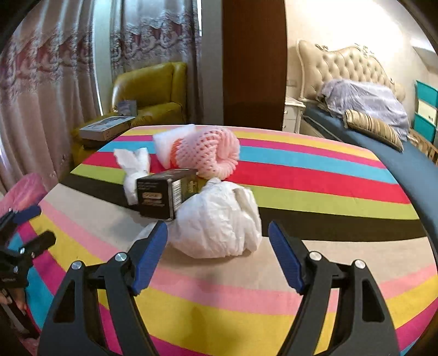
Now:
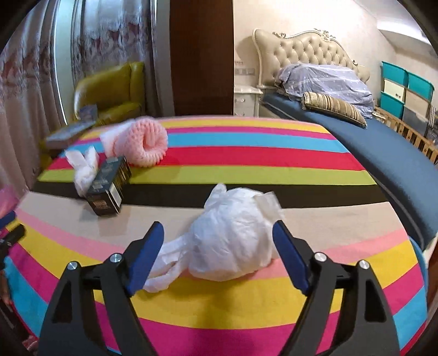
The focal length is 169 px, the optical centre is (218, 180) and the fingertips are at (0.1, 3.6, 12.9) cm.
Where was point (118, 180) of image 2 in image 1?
[183, 187]
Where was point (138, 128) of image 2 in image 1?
[213, 136]
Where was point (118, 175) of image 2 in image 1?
[185, 183]
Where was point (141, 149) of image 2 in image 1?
[214, 160]
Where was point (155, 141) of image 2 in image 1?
[229, 154]
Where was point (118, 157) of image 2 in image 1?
[183, 164]
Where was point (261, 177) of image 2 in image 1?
[332, 207]
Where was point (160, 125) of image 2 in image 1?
[234, 136]
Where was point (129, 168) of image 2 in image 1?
[197, 180]
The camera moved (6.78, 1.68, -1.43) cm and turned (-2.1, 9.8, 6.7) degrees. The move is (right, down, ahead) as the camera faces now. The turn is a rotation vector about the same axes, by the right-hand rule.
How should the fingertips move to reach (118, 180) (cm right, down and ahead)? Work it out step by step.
In image 1: (183, 187)
Lens distortion: too large to triangulate
Depth by eye ≈ 19.6 cm
Right of the camera ≈ -13.2 cm
Down from the camera ≈ 0.0 cm
Offset = (right, down, depth) - fingertips = (-13.2, 0.0, 19.6) - (0.1, 3.6, 12.9) = (-13.3, -3.6, 6.7) cm
Is that point where the fingertips would close? no
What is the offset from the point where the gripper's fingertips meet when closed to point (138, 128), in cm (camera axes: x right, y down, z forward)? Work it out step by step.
In image 1: (213, 136)
Lens distortion: too large to triangulate
Depth by eye ≈ 22.3 cm
Right of the camera ≈ -11.9 cm
Down from the camera ≈ -7.7 cm
Offset = (right, down, depth) - fingertips = (-11.9, -7.7, 22.3) - (0.1, 3.6, 12.9) = (-12.0, -11.3, 9.4) cm
Is that point where the fingertips would close? no
